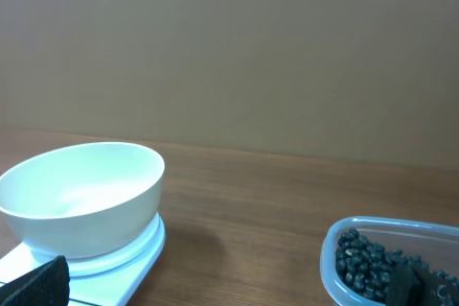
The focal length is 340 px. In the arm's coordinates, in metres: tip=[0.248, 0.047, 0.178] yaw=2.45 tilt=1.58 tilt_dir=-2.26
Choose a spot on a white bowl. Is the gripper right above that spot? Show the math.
White bowl: at (75, 197)
Going straight down, the gripper lands: below the image
Offset right in the image ≈ -0.191 m
Offset up in the image ≈ 0.274 m
Image right, in the arm's axes = (cos(yaw), sin(yaw)) = (cos(2.45), sin(2.45)) = (-0.770, 0.638)
Image up, in the arm's axes = (-sin(yaw), cos(yaw)) = (-0.638, -0.770)
Move = offset right · image right + offset up · image up = -0.191 · (-0.770, 0.638) + 0.274 · (-0.638, -0.770) = (-0.028, -0.333) m
Target = tip + move = (0.248, 0.047) + (-0.028, -0.333) = (0.220, -0.286) m
Length of the move = √((-0.028)² + (-0.333)²) = 0.334 m
Lined up (within 0.02 m)? 0.334 ≥ 0.02, so no
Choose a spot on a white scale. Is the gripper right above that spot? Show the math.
White scale: at (106, 275)
Going straight down, the gripper lands: below the image
Offset right in the image ≈ -0.125 m
Offset up in the image ≈ 0.176 m
Image right, in the arm's axes = (cos(yaw), sin(yaw)) = (cos(2.45), sin(2.45)) = (-0.770, 0.638)
Image up, in the arm's axes = (-sin(yaw), cos(yaw)) = (-0.638, -0.770)
Move = offset right · image right + offset up · image up = -0.125 · (-0.770, 0.638) + 0.176 · (-0.638, -0.770) = (-0.016, -0.215) m
Target = tip + move = (0.248, 0.047) + (-0.016, -0.215) = (0.232, -0.168) m
Length of the move = √((-0.016)² + (-0.215)²) = 0.216 m
Lined up (within 0.02 m)? 0.216 ≥ 0.02, so no
